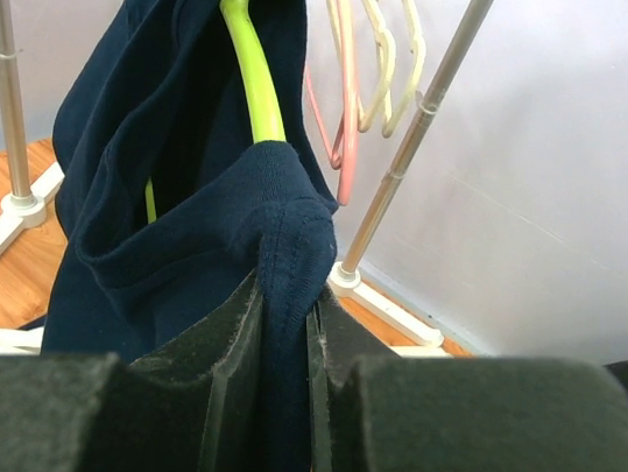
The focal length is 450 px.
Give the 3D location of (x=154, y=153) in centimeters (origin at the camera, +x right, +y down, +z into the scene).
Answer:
(-7.0, -3.7, 19.8)

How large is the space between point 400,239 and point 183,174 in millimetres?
615

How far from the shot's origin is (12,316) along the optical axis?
55.5 cm

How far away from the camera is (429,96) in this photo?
507 millimetres

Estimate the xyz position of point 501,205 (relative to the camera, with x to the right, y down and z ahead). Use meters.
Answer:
(0.276, -0.045, 0.667)

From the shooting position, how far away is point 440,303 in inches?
31.32

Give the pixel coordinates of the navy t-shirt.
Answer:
(160,212)

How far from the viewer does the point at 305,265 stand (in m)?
0.115

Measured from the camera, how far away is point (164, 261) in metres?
0.172

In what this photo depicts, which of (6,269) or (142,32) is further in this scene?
(6,269)

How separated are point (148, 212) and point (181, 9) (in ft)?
0.289

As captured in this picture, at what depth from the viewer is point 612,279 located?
629mm

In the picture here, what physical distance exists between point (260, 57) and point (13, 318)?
0.558m

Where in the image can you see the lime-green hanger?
(251, 72)

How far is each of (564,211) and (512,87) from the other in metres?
0.185

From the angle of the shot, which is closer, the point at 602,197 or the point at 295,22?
the point at 295,22

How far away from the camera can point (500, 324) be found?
751 mm

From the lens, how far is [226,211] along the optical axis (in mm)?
142

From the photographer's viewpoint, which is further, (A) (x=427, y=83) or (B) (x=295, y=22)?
(A) (x=427, y=83)
